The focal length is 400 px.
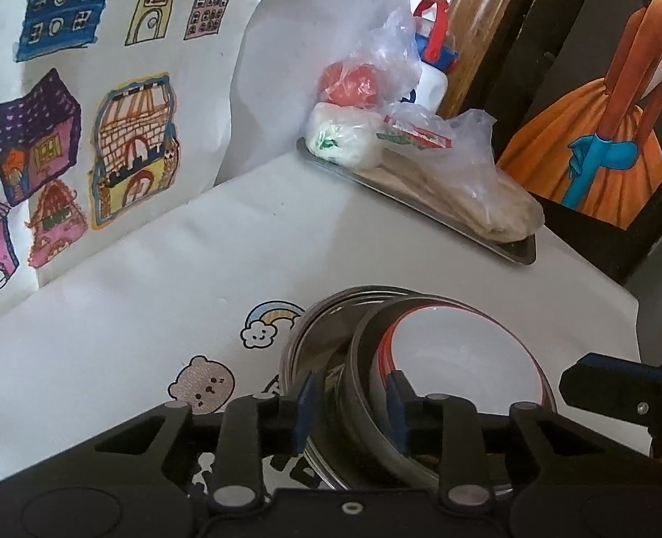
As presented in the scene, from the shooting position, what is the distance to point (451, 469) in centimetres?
6.4

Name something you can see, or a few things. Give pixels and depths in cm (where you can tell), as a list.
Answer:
- shallow steel plate (311, 344)
- white bottle (431, 71): 46.9 cm
- steel bowl (375, 430): 14.1 cm
- steel tray (509, 248): 43.0 cm

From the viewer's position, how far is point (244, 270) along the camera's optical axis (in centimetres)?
30.2

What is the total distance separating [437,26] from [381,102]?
134 millimetres

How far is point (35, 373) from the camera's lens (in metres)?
0.183

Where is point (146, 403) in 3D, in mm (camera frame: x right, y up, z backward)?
(-105, -75, -200)

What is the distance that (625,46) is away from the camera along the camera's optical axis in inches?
24.82

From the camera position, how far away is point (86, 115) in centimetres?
20.1

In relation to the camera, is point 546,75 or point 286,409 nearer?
point 286,409

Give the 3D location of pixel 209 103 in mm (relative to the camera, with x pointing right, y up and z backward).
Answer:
(-102, 138, -303)

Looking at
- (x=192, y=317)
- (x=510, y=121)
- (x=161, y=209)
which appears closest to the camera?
(x=192, y=317)

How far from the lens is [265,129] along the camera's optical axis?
16.14 inches

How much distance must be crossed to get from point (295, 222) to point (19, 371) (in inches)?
10.33

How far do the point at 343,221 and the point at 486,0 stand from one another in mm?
405

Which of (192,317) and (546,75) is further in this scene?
(546,75)

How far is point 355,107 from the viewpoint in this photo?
0.440 meters

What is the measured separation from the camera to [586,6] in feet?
1.893

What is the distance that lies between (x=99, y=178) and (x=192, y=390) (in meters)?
0.155
